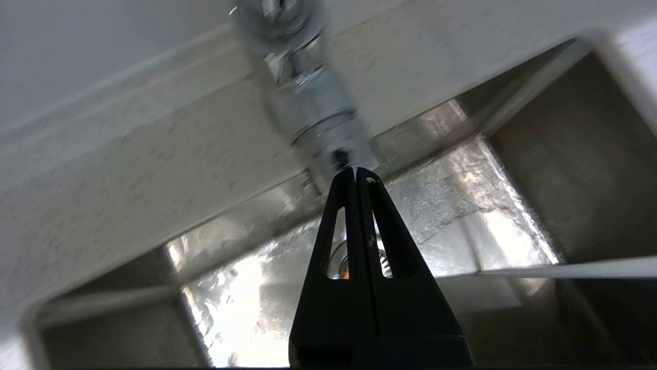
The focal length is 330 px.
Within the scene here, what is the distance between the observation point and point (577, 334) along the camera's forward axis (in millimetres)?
425

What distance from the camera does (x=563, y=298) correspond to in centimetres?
43.4

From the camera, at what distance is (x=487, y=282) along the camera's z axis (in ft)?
1.483

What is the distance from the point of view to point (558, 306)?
0.436 meters

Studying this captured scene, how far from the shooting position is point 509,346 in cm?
43.2

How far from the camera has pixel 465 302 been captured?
0.451 metres
